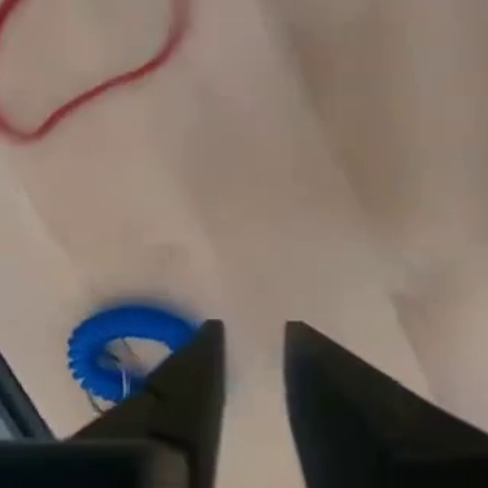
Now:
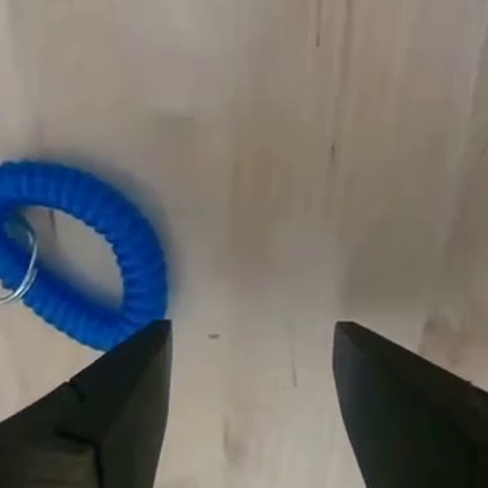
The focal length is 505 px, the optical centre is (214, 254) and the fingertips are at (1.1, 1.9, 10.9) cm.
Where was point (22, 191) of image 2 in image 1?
[99, 335]
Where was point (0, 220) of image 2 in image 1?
[94, 360]
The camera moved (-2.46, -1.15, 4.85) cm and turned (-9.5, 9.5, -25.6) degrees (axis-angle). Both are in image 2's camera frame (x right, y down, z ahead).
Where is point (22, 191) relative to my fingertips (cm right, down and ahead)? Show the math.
In image 1: (99, 335)
Lens distortion: small
Without the rotation = (99, 335) rotated by (9.5, -9.5, 25.6) degrees = (3, 176)
Parallax in x = 3 − 22 = -19 px
Pixels from centre = 3 − 214 = -211 px
Depth = (focal length × move right − pixels from centre × move ahead) / parallax = (505 × (-2.46) − (-211) × 4.85) / (-19) = (-1242.3 − (-1023.35)) / (-19) = -218.95 / (-19) = 11.5 cm
Right of the camera = (x − centre x) × depth / focal length = (22 − 214) × 11.5 / 505 = -4.4 cm
Down from the camera = (y − centre y) × depth / focal length = (191 − 254) × 11.5 / 505 = -1.4 cm
Offset = (right, down, depth) − fingertips = (-4.4, -1.4, 11.5) − (1.1, 1.9, 10.9) = (-5.5, -3.3, 0.6) cm
Would the fingertips close on that exact spot? no
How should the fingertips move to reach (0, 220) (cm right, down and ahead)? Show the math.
In image 1: (94, 360)
Lens distortion: small
Without the rotation = (94, 360) rotated by (9.5, -9.5, 25.6) degrees = (-12, 197)
Parallax in y = 197 − 220 = -23 px
Pixels from centre = 197 − 254 = -57 px
Depth = (focal length × move down − pixels from centre × move ahead) / parallax = (505 × (-1.15) − (-57) × 4.85) / (-23) = (-580.75 − (-276.45)) / (-23) = -304.3 / (-23) = 13.2 cm
Right of the camera = (x − centre x) × depth / focal length = (0 − 214) × 13.2 / 505 = -5.6 cm
Down from the camera = (y − centre y) × depth / focal length = (220 − 254) × 13.2 / 505 = -0.9 cm
Offset = (right, down, depth) − fingertips = (-5.6, -0.9, 13.2) − (1.1, 1.9, 10.9) = (-6.7, -2.8, 2.3) cm
Would the fingertips close on that exact spot? no
